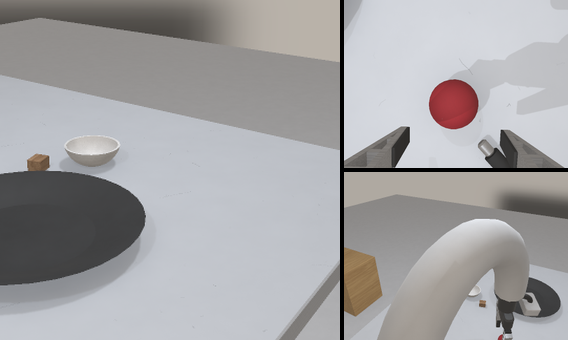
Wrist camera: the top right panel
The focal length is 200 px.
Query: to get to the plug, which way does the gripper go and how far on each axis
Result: Right: 3.4 cm, down: 2.9 cm and forward: 2.8 cm.
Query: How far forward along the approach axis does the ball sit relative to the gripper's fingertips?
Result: 0.8 cm.
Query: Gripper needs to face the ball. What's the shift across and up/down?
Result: Left: 0.1 cm and up: 2.2 cm.
